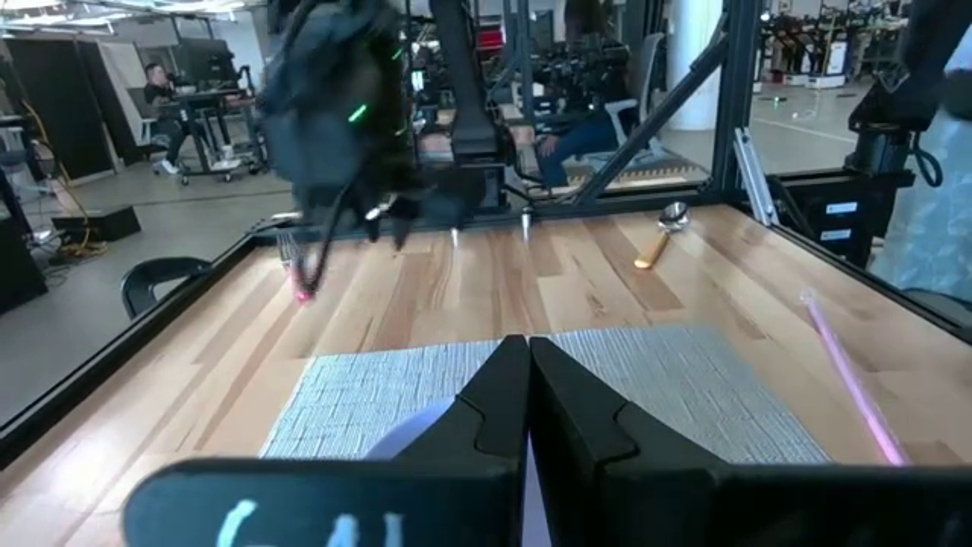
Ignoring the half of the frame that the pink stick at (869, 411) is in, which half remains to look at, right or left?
Left

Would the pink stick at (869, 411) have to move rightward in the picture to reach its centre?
No

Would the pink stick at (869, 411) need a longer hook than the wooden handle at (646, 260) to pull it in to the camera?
No

